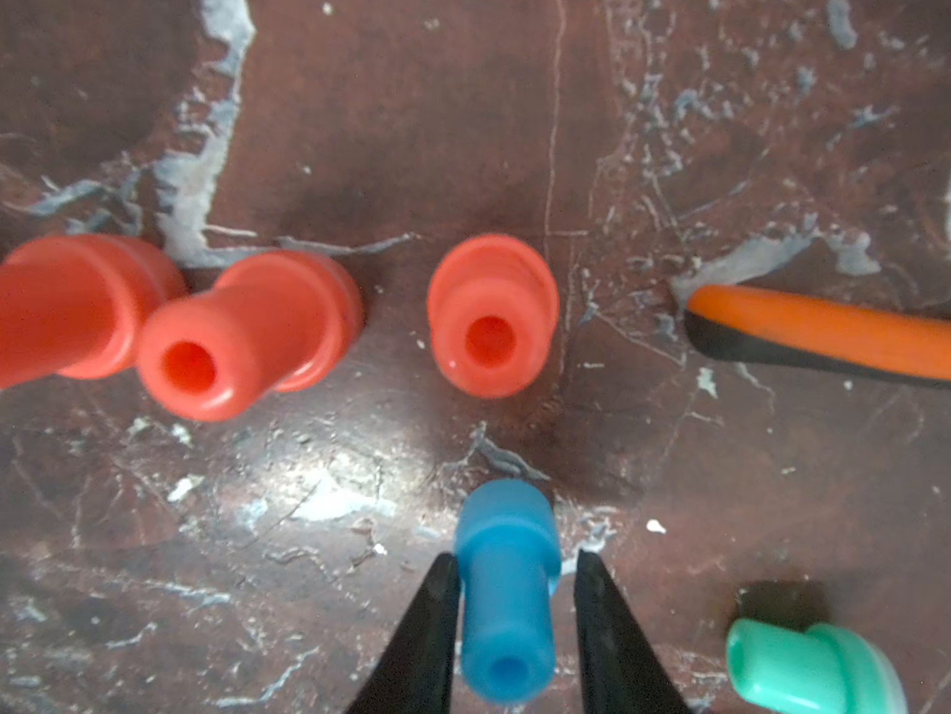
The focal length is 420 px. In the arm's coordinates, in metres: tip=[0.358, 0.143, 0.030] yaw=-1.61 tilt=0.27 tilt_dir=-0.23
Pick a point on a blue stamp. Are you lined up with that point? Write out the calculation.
Blue stamp: pixel (507, 613)
Going straight down, the gripper lands at: (518, 573)
Gap right in the image ≈ -0.002 m
Gap up in the image ≈ 0.007 m (as if seen from straight overhead; perspective puts the point's pixel below the landing spot)
Image right, in the arm's axes = (cos(yaw), sin(yaw)) = (cos(-1.61), sin(-1.61)) = (-0.039, -0.999)
Image up, in the arm's axes = (-sin(yaw), cos(yaw)) = (0.999, -0.039)
Move = gap right · image right + gap up · image up = -0.002 · (-0.039, -0.999) + 0.007 · (0.999, -0.039) = (0.007, 0.002) m
Target = tip + move = (0.358, 0.143) + (0.007, 0.002) = (0.365, 0.145) m
Length of the move = √(0.007² + 0.002²) = 0.007 m
Lined up (within 0.02 m)? 0.007 < 0.02, so yes
